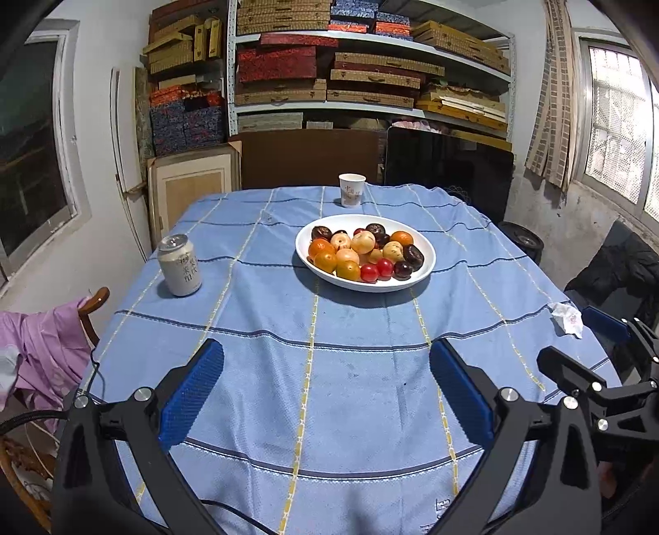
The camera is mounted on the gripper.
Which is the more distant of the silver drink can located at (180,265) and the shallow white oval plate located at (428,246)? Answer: the shallow white oval plate
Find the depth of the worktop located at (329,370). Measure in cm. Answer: approx. 28cm
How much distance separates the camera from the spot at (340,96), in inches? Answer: approx. 48in
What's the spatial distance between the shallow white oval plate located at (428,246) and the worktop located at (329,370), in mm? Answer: approx. 307mm
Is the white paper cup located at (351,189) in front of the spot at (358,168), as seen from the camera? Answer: yes
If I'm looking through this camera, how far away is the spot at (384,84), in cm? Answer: approx. 118cm
